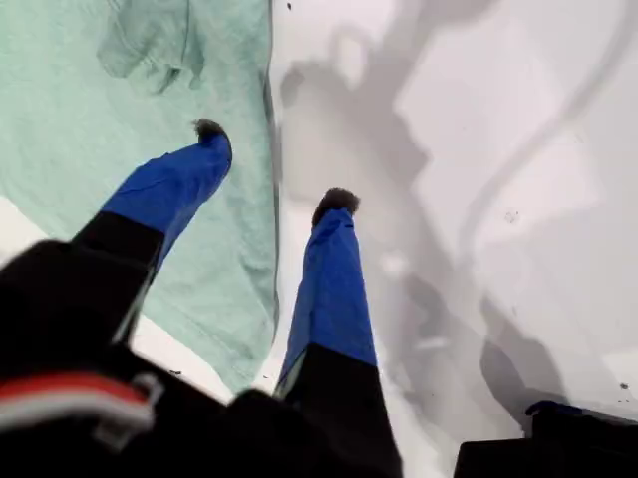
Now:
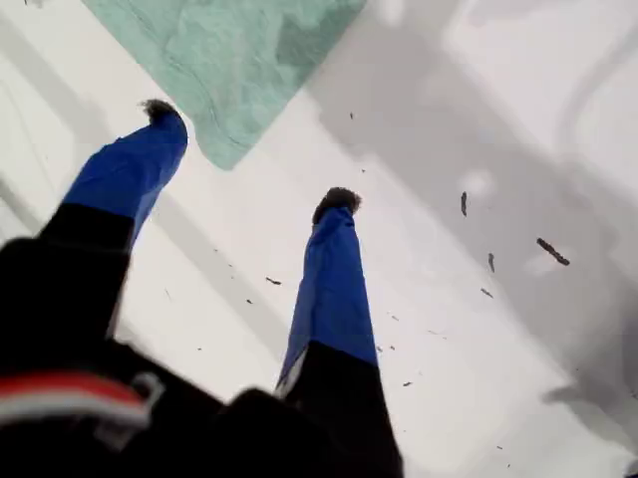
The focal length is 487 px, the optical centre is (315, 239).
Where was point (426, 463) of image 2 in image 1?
out of view
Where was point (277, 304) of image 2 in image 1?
[178, 372]
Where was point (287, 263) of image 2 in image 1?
[173, 331]
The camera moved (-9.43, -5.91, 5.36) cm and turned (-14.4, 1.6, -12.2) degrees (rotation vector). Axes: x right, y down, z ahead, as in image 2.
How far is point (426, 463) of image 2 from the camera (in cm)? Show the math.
In image 1: out of view, so can't triangulate
Depth ≈ 30.5 cm
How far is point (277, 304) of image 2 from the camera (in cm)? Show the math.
In image 1: (178, 372)
Lens distortion: small
Without the rotation = (178, 372) rotated by (14.4, -1.6, 12.2) degrees = (156, 216)
Parallax in x = 156 - 277 = -121 px
Pixels from centre = 156 - 315 = -159 px
Depth = (focal length × move right - pixels from centre × move ahead) / parallax = (487 × (-9.43) - (-159) × 5.36) / (-121) = (-4592.41 - (-852.24)) / (-121) = -3740.17 / (-121) = 30.9 cm
